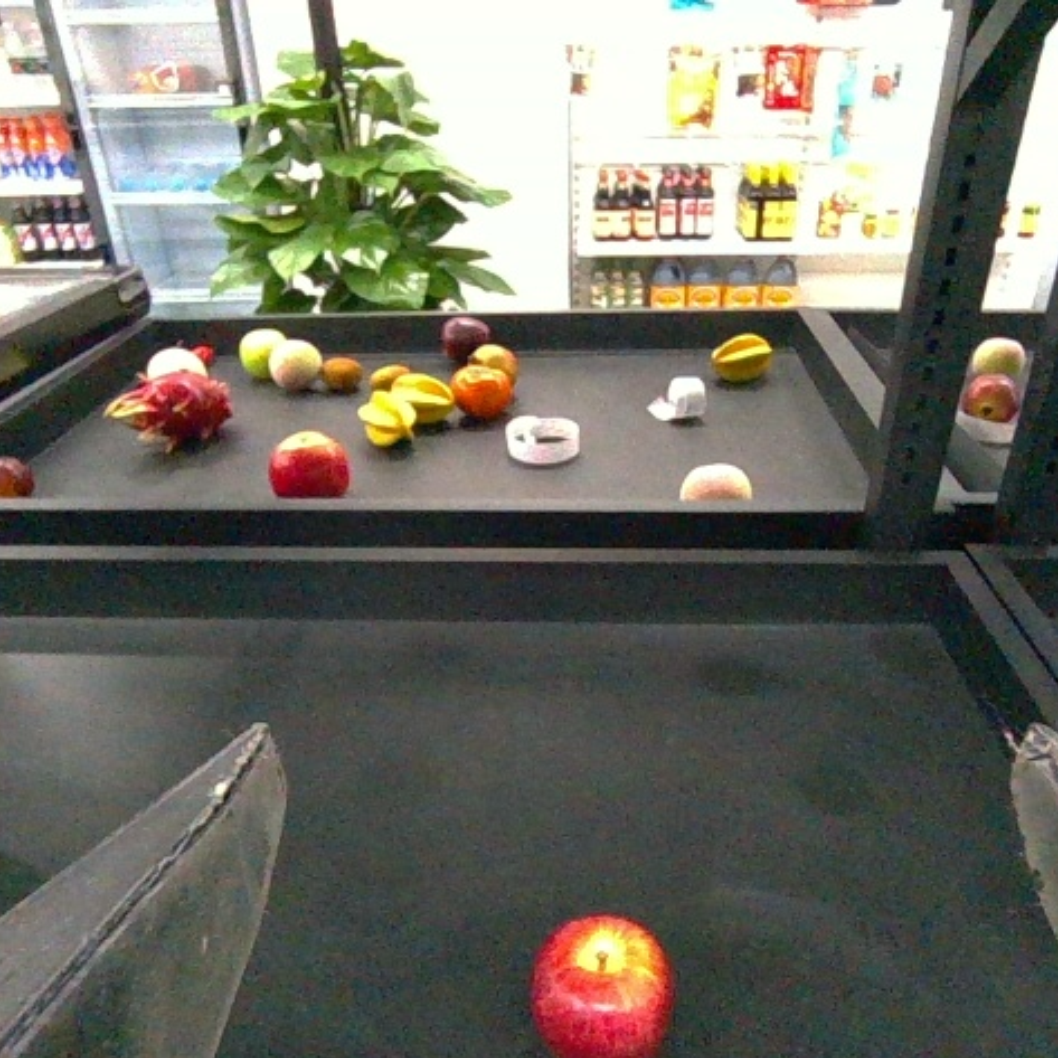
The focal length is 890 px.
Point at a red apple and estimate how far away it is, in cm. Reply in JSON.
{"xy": [600, 989], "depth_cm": 45.8}
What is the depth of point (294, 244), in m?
2.227
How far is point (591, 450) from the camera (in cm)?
118.4
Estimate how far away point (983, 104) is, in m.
0.637
